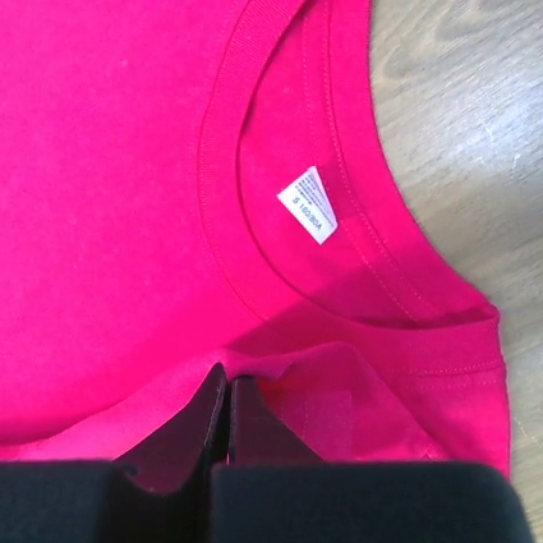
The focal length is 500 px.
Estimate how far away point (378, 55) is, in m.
0.20
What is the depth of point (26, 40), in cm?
26.2
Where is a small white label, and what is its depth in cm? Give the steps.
Location: (303, 197)
Edges: (294, 180), (335, 227)
Apparent span = sqrt((335 - 294)^2 + (227 - 180)^2) = 62 px
True span ≈ 2.4 cm
Distance from the camera = focal length * true span / apparent span = 500 * 2.4 / 62 = 19.4 cm
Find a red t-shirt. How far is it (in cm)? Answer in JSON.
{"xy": [70, 237], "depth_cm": 27.7}
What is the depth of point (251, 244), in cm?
23.7
